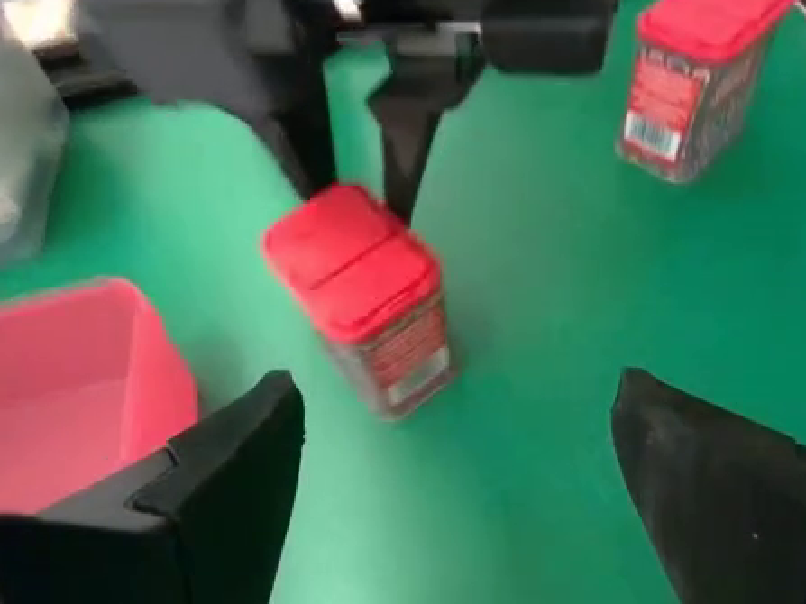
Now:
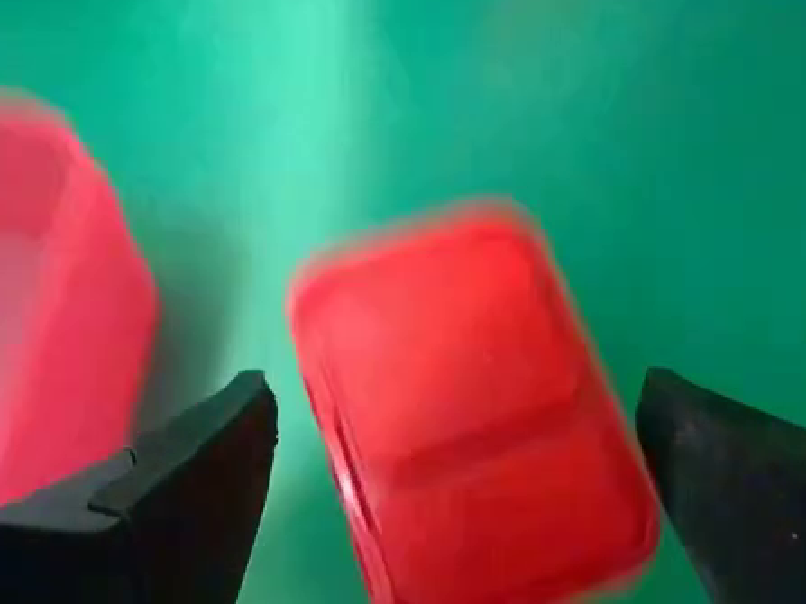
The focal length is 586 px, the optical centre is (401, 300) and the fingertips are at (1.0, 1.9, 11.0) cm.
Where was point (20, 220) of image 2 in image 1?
[107, 367]
